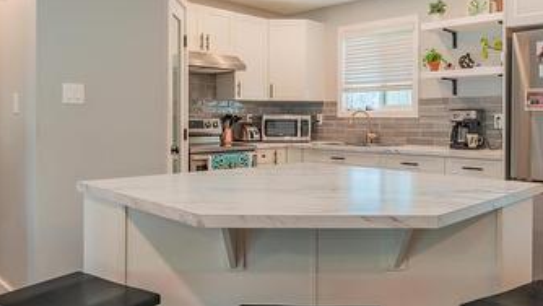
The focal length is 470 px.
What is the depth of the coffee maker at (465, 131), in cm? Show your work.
Endpoints: (467, 109), (467, 149)
Actual size ≈ 33.8 cm
Size in pixels = 149 − 109 = 40 px
Distance from the camera = focal length × actual size / size in pixels = 470 × 33.8 / 40 = 397.1 cm
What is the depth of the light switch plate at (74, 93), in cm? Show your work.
Endpoints: (61, 93), (85, 93)
Actual size ≈ 13.8 cm
Size in pixels = 85 − 61 = 24 px
Distance from the camera = focal length × actual size / size in pixels = 470 × 13.8 / 24 = 270.2 cm
